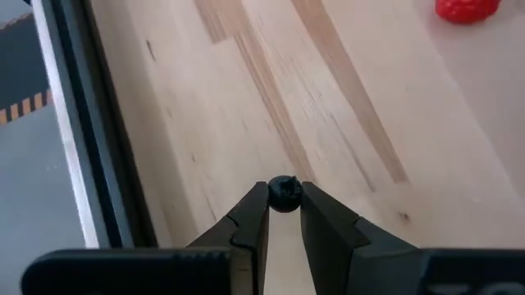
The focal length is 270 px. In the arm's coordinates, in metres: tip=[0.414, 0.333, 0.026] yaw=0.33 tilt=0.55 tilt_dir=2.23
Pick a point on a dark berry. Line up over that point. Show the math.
Dark berry: at (285, 192)
Going straight down, the gripper lands at: (288, 196)
Offset right in the picture ≈ -0.001 m
Offset up in the picture ≈ 0.001 m
Picture right, in the arm's axes = (cos(yaw), sin(yaw)) = (cos(0.33), sin(0.33)) = (0.946, 0.324)
Picture up, in the arm's axes = (-sin(yaw), cos(yaw)) = (-0.324, 0.946)
Move = offset right × picture right + offset up × picture up = -0.001 × (0.946, 0.324) + 0.001 × (-0.324, 0.946) = (-0.001, 0.001) m
New position = tip + move = (0.414, 0.333) + (-0.001, 0.001) = (0.413, 0.334) m
Length of the move = √((-0.001)² + 0.001²) = 0.001 m
Lined up to begin with (within 0.02 m)? 0.001 < 0.02, so yes
